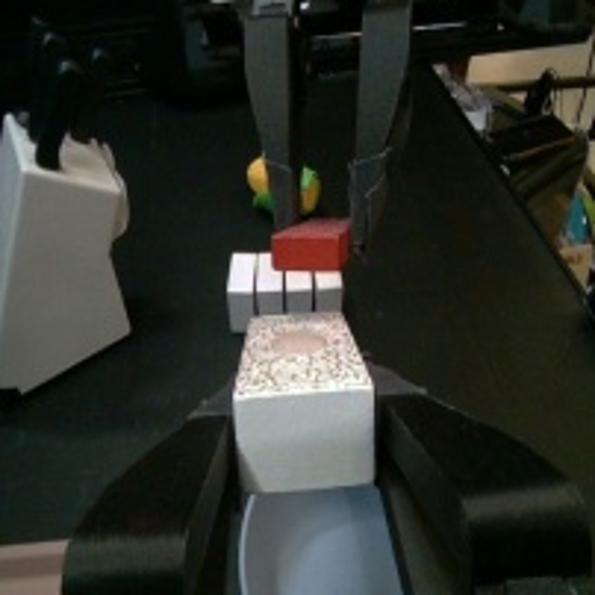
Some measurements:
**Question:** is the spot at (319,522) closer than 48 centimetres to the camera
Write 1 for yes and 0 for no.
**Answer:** 1

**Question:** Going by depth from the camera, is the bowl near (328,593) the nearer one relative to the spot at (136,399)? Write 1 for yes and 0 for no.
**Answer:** 1

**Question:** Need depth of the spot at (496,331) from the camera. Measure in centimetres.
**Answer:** 40.6 centimetres.

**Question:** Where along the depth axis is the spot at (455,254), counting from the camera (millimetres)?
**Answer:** 468 millimetres.

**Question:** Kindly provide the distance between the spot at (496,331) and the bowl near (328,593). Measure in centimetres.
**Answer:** 23.8 centimetres.

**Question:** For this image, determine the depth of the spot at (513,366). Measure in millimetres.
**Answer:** 383 millimetres.

